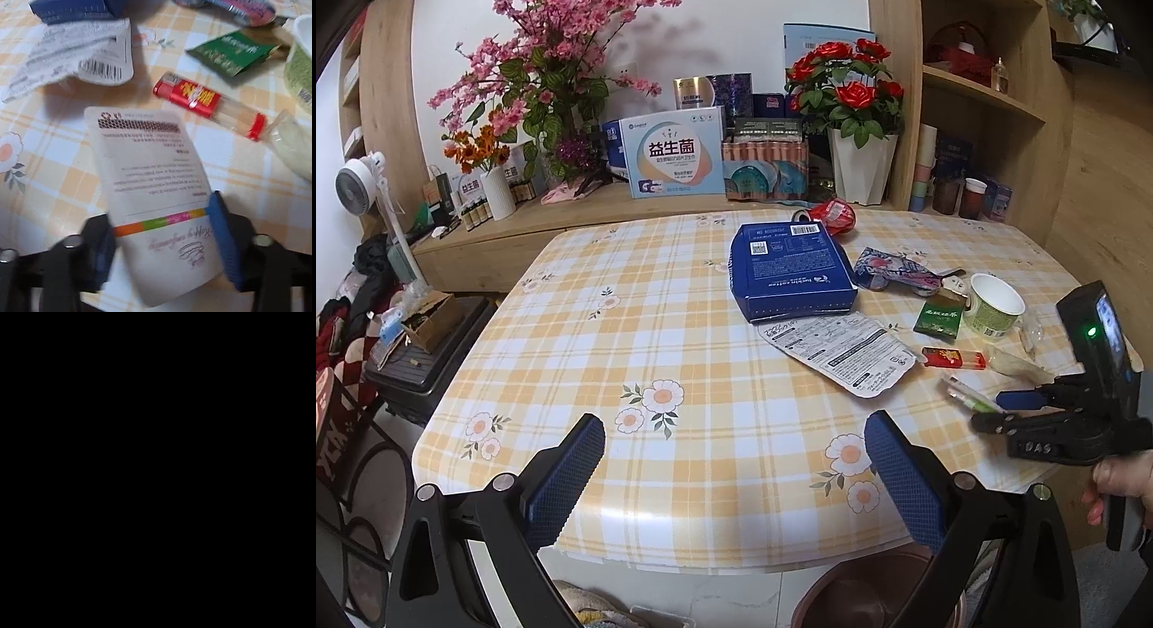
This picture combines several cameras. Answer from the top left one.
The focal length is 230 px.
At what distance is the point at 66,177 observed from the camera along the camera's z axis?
0.155 meters

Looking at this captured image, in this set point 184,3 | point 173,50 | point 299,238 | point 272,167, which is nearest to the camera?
point 299,238

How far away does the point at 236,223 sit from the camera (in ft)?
0.299

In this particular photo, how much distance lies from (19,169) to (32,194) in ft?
0.085

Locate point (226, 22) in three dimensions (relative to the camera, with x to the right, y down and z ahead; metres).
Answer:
(0.075, -0.143, 0.207)

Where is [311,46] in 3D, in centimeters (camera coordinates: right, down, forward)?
(13.8, -9.6, 15.2)

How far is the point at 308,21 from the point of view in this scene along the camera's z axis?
0.441 feet

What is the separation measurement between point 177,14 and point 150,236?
22.8 centimetres

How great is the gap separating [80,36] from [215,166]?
178mm

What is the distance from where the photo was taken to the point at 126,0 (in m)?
0.195

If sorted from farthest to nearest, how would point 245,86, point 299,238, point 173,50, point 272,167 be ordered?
point 173,50 > point 245,86 > point 272,167 > point 299,238

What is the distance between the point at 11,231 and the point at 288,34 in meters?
0.317

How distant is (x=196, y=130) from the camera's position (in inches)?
6.32

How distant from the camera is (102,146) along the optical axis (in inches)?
4.48

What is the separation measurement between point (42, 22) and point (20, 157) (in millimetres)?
204

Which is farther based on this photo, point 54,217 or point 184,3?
point 184,3

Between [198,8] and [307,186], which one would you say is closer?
[307,186]

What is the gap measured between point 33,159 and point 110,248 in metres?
0.118

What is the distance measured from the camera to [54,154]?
163 millimetres

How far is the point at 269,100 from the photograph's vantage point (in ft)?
0.542

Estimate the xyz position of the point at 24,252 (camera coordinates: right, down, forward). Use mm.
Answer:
(-96, 72, 137)

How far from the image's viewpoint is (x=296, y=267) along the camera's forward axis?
63mm
